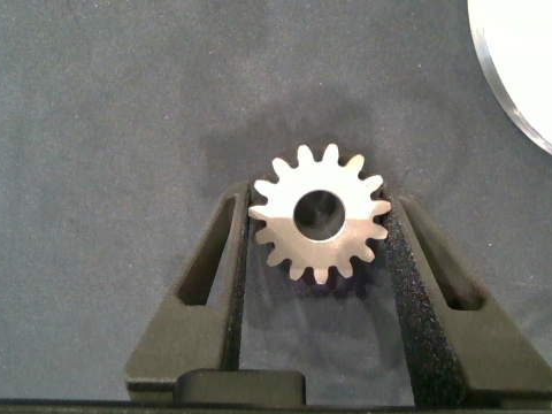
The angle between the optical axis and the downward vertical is 10°.
